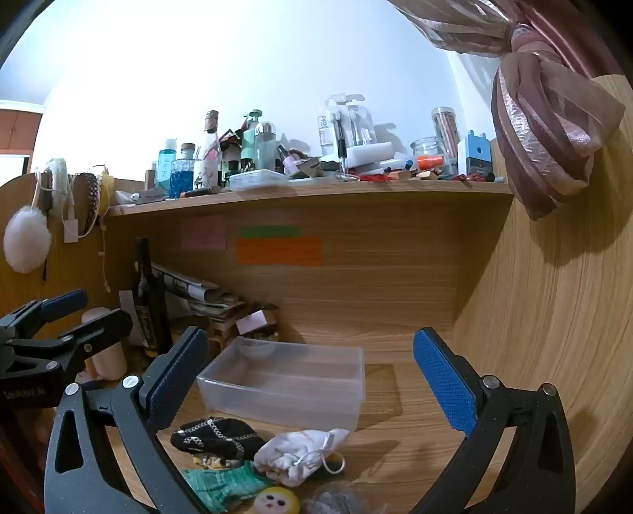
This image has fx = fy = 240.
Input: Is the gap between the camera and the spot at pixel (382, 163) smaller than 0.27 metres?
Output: no
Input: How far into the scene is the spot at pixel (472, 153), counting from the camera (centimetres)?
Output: approximately 30.1 centimetres
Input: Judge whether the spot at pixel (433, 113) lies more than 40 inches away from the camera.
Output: no
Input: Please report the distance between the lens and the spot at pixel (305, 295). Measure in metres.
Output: approximately 0.560 metres
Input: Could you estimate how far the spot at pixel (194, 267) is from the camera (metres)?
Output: approximately 0.606 metres
